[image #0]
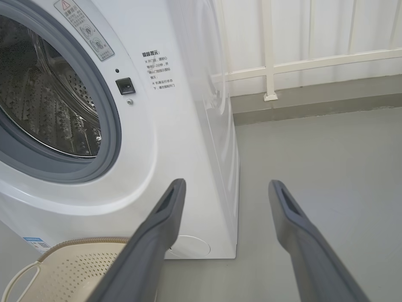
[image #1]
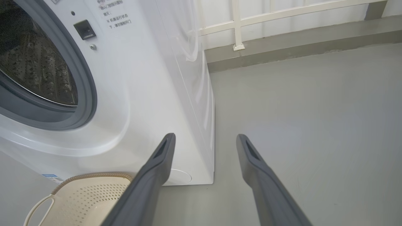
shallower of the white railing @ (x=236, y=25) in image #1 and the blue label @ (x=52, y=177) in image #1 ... the blue label
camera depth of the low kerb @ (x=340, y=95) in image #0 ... 870 millimeters
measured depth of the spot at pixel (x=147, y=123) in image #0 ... 333 millimeters
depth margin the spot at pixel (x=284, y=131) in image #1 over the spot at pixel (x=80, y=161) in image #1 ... 120 millimeters
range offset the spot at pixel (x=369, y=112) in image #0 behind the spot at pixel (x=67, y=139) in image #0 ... 148 millimeters
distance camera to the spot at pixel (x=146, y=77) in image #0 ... 272 millimeters
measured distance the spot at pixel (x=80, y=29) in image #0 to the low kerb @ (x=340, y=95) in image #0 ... 986 millimeters
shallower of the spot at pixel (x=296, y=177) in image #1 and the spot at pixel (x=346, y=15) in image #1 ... the spot at pixel (x=296, y=177) in image #1
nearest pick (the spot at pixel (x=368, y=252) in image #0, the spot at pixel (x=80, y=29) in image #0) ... the spot at pixel (x=80, y=29) in image #0
